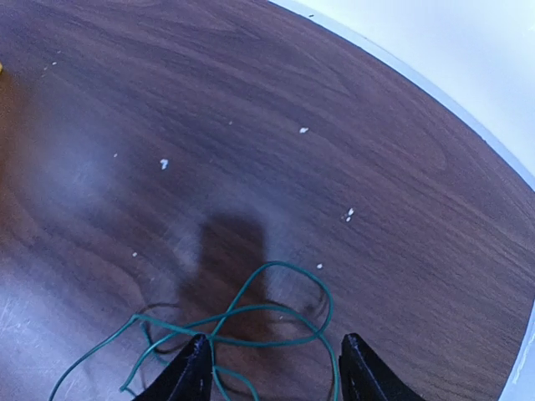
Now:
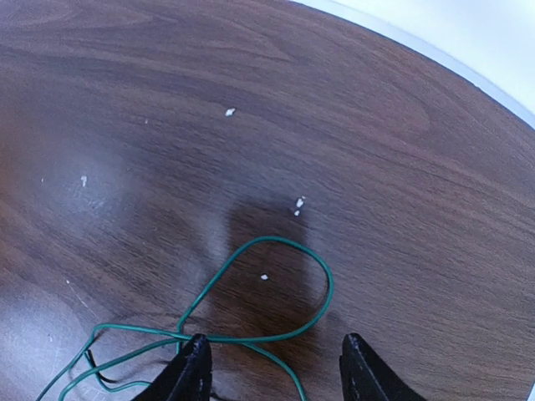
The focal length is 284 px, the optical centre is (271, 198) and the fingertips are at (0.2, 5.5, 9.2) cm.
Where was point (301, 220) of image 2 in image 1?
[350, 225]
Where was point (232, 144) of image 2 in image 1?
[304, 156]
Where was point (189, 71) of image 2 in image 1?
[269, 87]
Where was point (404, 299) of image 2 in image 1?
[415, 296]
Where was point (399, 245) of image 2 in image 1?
[416, 253]
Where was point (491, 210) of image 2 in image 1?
[483, 238]
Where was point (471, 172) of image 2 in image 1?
[471, 207]
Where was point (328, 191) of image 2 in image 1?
[372, 206]
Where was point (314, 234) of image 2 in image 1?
[359, 237]
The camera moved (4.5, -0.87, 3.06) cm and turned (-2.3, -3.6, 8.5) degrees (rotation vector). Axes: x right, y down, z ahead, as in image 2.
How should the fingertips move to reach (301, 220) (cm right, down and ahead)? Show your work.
In image 1: (350, 225)
Lens distortion: small
Without the rotation = (350, 225) rotated by (2.3, 3.6, -8.5) degrees = (372, 200)
Shift in x = 372 - 301 = 71 px
Pixels from centre = 372 - 271 = 101 px
Depth = (focal length * move right - pixels from centre * move ahead) / shift = (284 * 4.5 - 101 * 3.06) / 71 = (1278 - 309.06) / 71 = 968.94 / 71 = 13.6 cm
Right of the camera = (x - centre x) * depth / focal length = (301 - 271) * 13.6 / 284 = 1.4 cm
Down from the camera = (y - centre y) * depth / focal length = (220 - 198) * 13.6 / 284 = 1.1 cm
From the fingertips = (right, down, depth) - fingertips = (1.4, 1.1, 13.6) - (0.2, 5.5, 9.2) = (1.2, -4.4, 4.4) cm
Between the fingers? no
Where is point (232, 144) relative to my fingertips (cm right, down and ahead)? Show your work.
In image 1: (304, 156)
Lens distortion: small
Without the rotation = (304, 156) rotated by (2.3, 3.6, -8.5) degrees = (315, 138)
Shift in x = 315 - 232 = 83 px
Pixels from centre = 315 - 271 = 44 px
Depth = (focal length * move right - pixels from centre * move ahead) / shift = (284 * 4.5 - 44 * 3.06) / 83 = (1278 - 134.64) / 83 = 1143.36 / 83 = 13.8 cm
Right of the camera = (x - centre x) * depth / focal length = (232 - 271) * 13.8 / 284 = -1.9 cm
Down from the camera = (y - centre y) * depth / focal length = (144 - 198) * 13.8 / 284 = -2.6 cm
From the fingertips = (right, down, depth) - fingertips = (-1.9, -2.6, 13.8) - (0.2, 5.5, 9.2) = (-2.1, -8.1, 4.6) cm
Between the fingers? no
